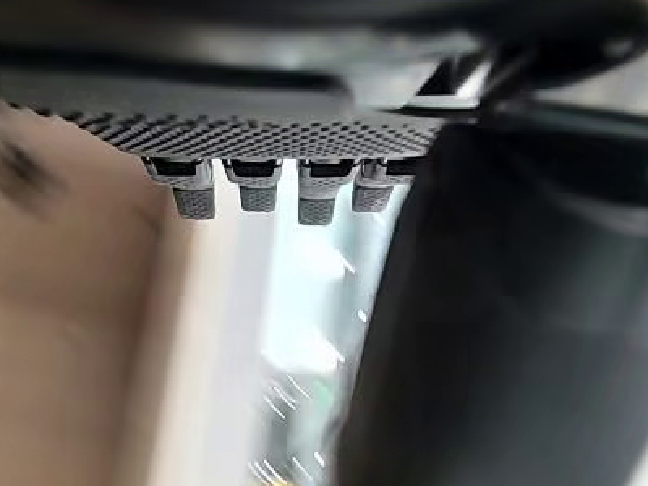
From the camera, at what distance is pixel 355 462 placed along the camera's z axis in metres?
0.061

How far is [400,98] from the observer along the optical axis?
59 mm

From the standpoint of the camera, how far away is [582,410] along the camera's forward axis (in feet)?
0.169

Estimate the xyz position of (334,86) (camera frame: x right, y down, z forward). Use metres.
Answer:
(0.001, -0.016, 0.053)

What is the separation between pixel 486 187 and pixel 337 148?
36mm

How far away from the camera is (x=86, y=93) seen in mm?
54

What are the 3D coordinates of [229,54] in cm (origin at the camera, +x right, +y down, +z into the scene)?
(-0.9, -1.8, 4.9)

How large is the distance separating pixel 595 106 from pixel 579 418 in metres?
0.032

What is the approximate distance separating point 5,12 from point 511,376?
6.1 cm

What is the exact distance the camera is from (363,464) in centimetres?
5.9

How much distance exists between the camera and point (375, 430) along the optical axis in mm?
58

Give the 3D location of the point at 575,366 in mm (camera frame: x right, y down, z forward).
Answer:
(26, 13, 51)

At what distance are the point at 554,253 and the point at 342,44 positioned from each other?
2.9 centimetres

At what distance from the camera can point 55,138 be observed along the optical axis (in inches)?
9.87

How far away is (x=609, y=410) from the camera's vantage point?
0.169 feet

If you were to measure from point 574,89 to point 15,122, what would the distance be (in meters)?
0.271

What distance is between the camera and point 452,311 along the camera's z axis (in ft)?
0.174
